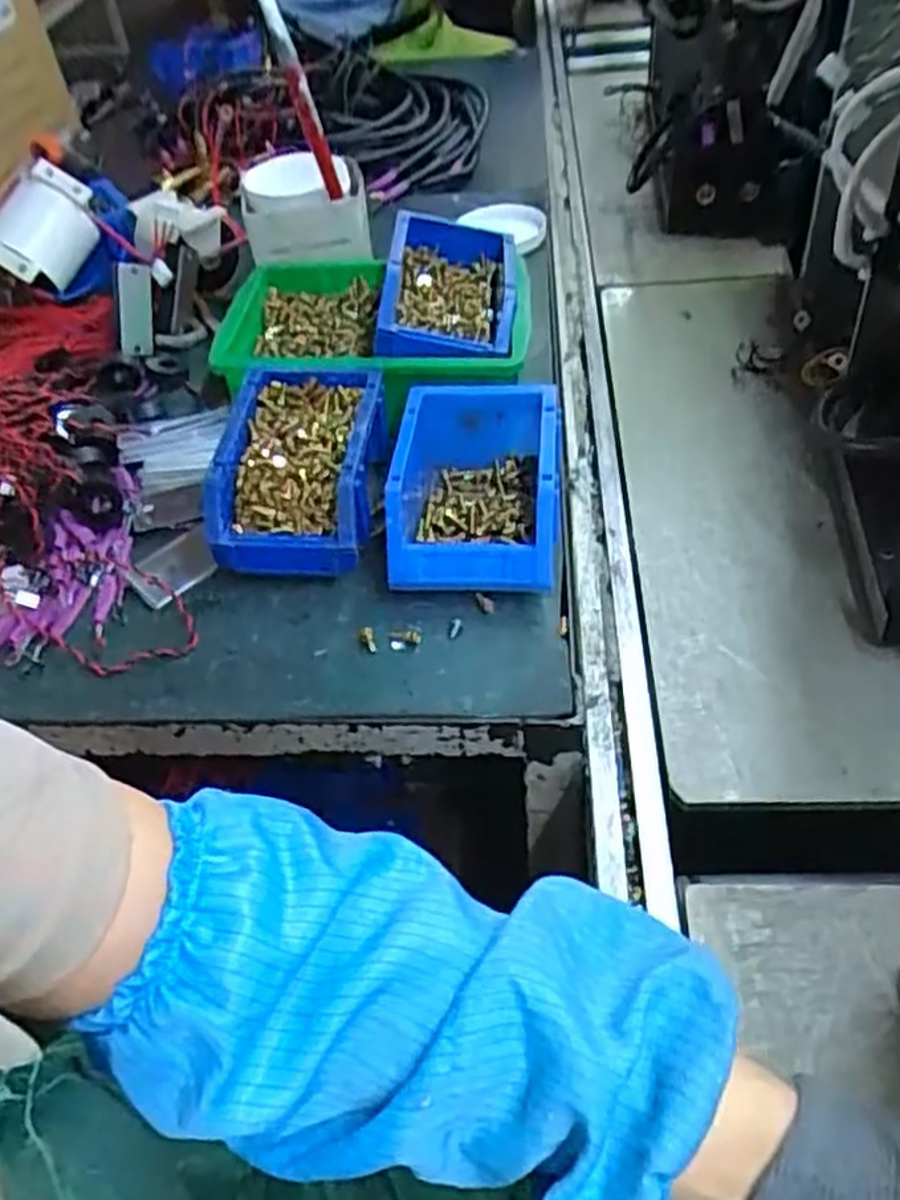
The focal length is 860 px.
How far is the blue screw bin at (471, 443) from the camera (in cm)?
60.9
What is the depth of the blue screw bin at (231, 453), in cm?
63.4
